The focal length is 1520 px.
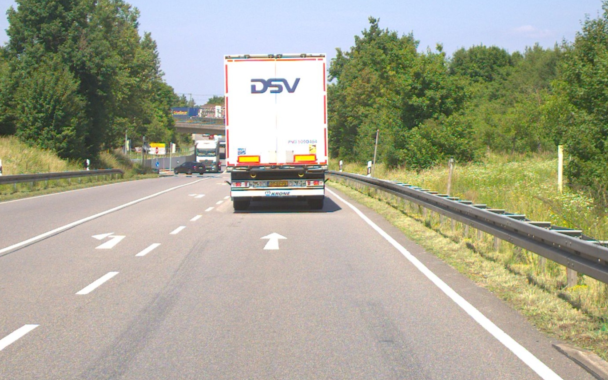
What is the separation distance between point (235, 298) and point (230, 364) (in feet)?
16.9

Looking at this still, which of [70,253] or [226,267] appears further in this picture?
[70,253]

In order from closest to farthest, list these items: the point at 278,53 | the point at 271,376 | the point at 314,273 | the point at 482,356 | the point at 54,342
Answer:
1. the point at 271,376
2. the point at 482,356
3. the point at 54,342
4. the point at 314,273
5. the point at 278,53

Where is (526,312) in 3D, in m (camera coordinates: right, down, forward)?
(2.11, 1.16, 14.43)

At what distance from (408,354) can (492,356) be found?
0.62 metres

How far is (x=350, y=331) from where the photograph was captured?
41.8 ft

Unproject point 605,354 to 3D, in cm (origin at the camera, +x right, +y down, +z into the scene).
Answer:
(217, 117, 1094)

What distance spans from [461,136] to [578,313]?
55.3 meters

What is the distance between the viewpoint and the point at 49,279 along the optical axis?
1788cm

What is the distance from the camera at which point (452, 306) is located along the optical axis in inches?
594

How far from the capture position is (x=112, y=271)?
740 inches

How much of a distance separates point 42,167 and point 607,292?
180 ft

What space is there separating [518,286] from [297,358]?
6.19 meters

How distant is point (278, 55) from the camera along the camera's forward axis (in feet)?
122

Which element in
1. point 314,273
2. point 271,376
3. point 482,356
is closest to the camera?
point 271,376

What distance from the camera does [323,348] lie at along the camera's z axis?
11808 millimetres

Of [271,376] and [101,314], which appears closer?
[271,376]

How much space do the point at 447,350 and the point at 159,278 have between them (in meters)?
7.20

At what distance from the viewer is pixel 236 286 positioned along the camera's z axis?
17.1 m

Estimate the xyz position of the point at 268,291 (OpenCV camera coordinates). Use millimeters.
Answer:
(-380, 1100, 16539)

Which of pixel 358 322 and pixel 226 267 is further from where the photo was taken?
pixel 226 267

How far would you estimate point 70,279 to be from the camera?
1797 centimetres

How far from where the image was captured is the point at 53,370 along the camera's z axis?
10614 millimetres
